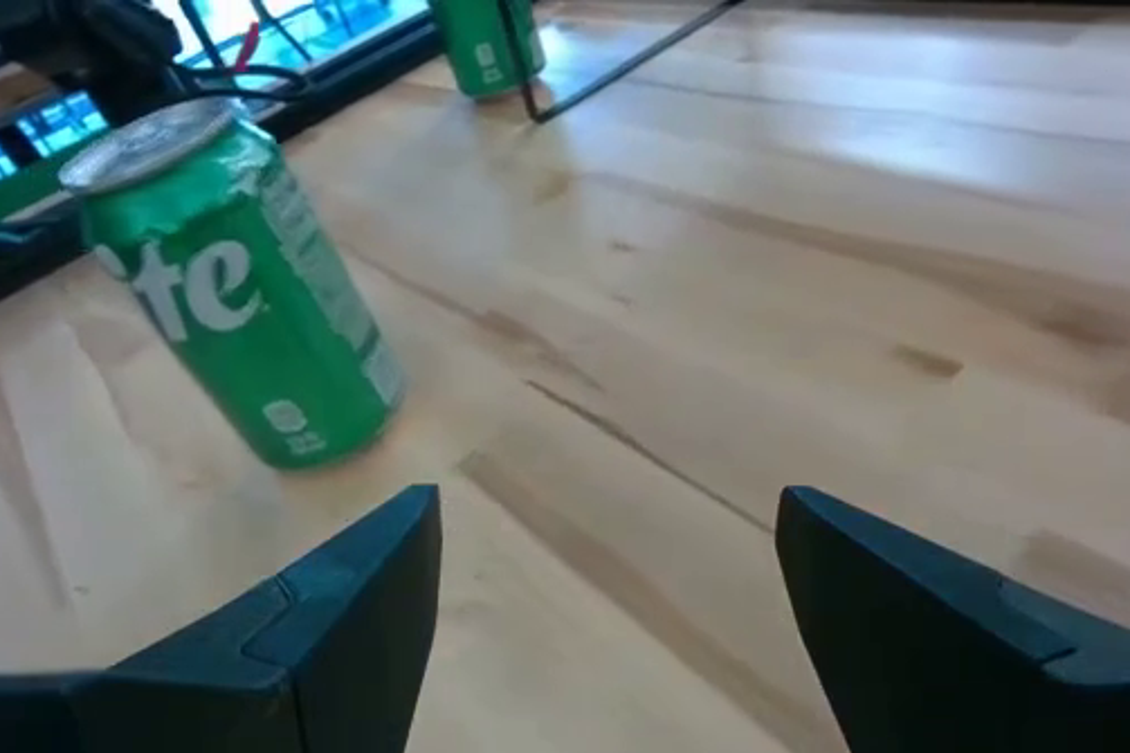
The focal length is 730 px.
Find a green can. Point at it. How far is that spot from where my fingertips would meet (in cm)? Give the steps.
Where the fingertips would meet: pixel (632, 526), depth ≈ 10.9 cm
Green can: pixel (201, 225), depth ≈ 20.6 cm
Ahead = object depth - fingertip depth = 20.6 - 10.9 = 9.7 cm
Right of the fingertips ≈ -11.3 cm
Down from the fingertips ≈ -6.8 cm
Total distance = sqrt(ahead^2 + right^2 + down^2) = sqrt(9.7^2 + (-11.3)^2 + (-6.8)^2) = 16.4 cm
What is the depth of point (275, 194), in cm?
22.0
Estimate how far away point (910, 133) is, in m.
0.334
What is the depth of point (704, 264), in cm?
30.6
